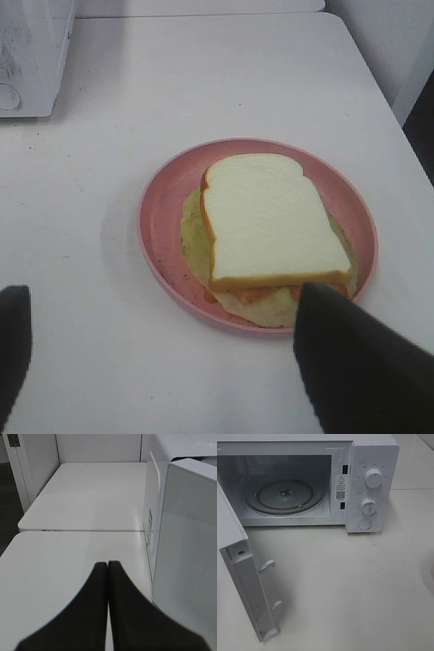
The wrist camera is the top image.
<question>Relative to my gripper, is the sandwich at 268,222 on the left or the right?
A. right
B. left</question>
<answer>A</answer>
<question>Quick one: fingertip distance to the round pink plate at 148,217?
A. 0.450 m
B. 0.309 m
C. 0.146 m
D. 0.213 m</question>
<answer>B</answer>
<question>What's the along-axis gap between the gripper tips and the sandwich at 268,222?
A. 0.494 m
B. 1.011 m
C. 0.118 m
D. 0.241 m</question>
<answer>D</answer>
